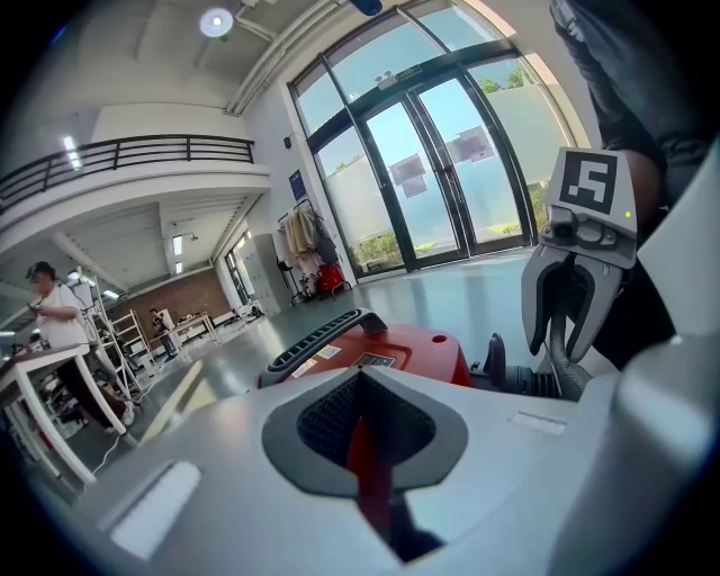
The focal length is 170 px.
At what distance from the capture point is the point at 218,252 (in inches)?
209.56

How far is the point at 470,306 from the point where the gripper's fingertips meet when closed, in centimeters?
109.1

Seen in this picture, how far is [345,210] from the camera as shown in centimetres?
265.9

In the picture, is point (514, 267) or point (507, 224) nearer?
point (514, 267)

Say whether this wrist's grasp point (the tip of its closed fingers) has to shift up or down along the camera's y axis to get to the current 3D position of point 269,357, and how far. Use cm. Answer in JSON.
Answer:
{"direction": "down", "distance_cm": 51.9}

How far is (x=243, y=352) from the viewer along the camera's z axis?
1482mm

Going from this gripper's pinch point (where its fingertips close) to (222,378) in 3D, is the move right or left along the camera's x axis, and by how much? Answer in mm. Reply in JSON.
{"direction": "left", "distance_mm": 1105}

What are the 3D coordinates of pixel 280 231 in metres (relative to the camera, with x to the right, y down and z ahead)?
(-1.339, -0.923, 2.648)

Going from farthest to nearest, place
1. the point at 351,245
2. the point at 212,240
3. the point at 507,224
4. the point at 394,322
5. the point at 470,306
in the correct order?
the point at 212,240
the point at 351,245
the point at 507,224
the point at 394,322
the point at 470,306

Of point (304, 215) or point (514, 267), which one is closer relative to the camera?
point (514, 267)

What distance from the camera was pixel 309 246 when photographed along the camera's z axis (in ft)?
7.557

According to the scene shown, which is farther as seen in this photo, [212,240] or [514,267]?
[212,240]

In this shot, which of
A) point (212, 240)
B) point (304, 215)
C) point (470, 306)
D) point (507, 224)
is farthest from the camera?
point (212, 240)

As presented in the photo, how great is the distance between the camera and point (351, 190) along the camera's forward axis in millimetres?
2489

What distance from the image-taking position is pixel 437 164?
5.782ft

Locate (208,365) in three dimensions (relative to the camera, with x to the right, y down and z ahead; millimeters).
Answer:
(-1646, 868, 1381)

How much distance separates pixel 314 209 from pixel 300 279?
1218 millimetres

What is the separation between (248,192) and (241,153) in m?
0.979

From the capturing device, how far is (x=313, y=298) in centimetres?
297.0

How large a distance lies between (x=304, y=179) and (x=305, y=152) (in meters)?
0.530

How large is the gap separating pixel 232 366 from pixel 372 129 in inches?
132.12

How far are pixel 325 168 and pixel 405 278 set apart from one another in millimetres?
2311

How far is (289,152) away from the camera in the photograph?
2384 mm

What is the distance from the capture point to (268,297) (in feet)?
10.976

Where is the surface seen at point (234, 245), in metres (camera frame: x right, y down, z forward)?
(-4.511, -1.435, 5.221)

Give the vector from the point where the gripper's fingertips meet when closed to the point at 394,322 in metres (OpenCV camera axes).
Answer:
(0.231, 0.202, 1.036)

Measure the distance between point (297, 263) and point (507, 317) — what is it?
275.6 cm
